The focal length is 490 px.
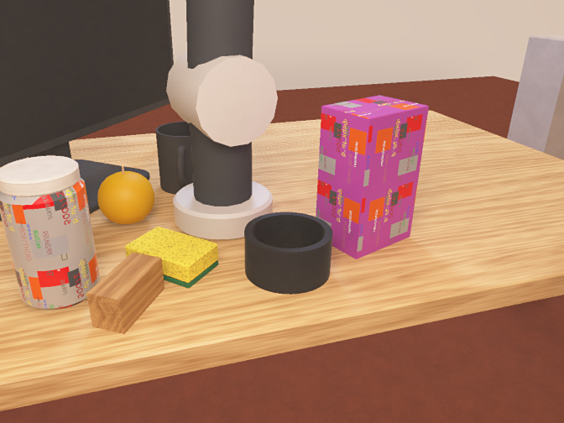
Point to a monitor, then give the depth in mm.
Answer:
(7,86), 584 mm

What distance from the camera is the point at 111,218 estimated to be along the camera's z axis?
1.973 ft

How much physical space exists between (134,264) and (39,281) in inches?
3.38

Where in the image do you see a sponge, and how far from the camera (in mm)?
(177, 254), 502 mm

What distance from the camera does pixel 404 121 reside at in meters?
0.52

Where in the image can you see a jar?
[48, 231]

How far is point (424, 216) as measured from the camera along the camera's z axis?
664 millimetres

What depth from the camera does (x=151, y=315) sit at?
17.84 inches

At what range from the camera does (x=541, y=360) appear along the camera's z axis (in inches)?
61.99

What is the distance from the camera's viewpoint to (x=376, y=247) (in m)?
0.57

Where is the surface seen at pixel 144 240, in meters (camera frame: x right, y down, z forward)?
(-0.149, 0.032, 0.528)

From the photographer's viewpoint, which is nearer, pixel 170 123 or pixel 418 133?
pixel 418 133

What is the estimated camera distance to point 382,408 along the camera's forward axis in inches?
54.13

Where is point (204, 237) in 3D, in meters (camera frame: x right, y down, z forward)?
(-0.093, 0.032, 0.586)

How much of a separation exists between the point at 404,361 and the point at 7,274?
4.258 feet

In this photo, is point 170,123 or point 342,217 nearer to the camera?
point 342,217

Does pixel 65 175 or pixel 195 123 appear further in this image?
pixel 195 123

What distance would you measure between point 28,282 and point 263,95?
306mm

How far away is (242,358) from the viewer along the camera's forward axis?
1.450 ft

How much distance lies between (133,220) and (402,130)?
33.5 centimetres
